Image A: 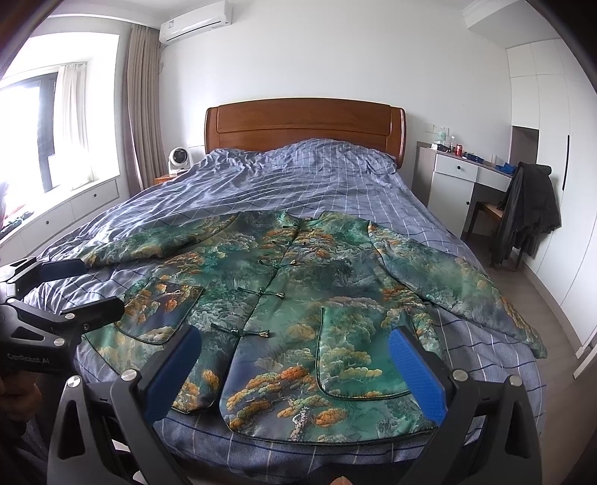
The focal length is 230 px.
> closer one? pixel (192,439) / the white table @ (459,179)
Pixel (192,439).
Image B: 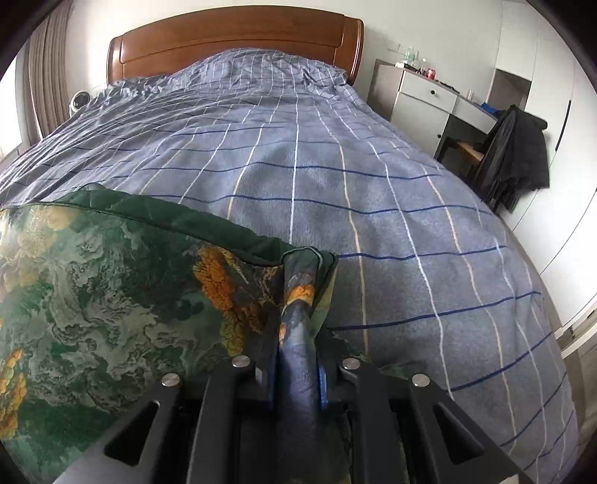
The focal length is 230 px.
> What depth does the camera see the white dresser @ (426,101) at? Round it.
Around 3 feet.
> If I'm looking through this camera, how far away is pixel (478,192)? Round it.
Around 3 feet.
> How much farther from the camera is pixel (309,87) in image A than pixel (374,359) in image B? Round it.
5 feet.
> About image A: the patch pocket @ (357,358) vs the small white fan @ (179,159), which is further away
The small white fan.
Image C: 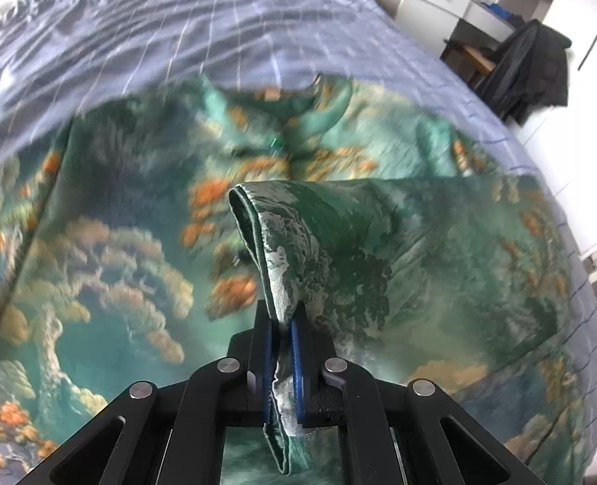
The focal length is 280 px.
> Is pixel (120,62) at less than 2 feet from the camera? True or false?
True.
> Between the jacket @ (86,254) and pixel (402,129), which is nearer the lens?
The jacket @ (86,254).
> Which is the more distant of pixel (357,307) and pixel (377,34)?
Pixel (377,34).
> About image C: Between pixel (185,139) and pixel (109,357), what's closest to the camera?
Pixel (109,357).
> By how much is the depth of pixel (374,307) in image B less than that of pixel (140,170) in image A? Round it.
6 feet.
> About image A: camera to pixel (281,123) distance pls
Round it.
Around 6 feet.
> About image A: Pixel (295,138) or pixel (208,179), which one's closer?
Pixel (208,179).
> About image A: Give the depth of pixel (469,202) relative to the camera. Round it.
Around 5 feet.
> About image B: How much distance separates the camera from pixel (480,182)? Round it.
Around 3 feet.
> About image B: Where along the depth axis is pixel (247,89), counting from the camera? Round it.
Around 2 feet.
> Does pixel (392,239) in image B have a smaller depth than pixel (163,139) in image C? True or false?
True.
